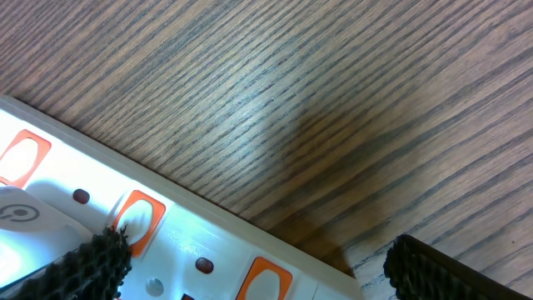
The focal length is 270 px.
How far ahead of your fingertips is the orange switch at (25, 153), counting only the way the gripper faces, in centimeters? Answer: 2.2 cm
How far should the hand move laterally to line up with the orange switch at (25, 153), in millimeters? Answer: left: 94 mm
